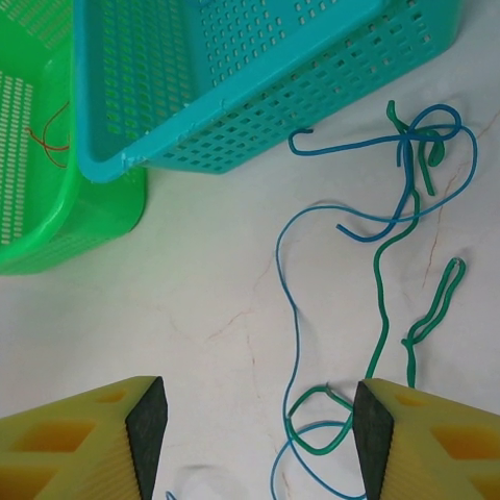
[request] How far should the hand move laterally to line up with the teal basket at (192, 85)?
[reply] Left 5.9 cm
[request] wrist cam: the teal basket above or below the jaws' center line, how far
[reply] Up 4.0 cm
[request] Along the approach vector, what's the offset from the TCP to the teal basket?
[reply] 31.7 cm
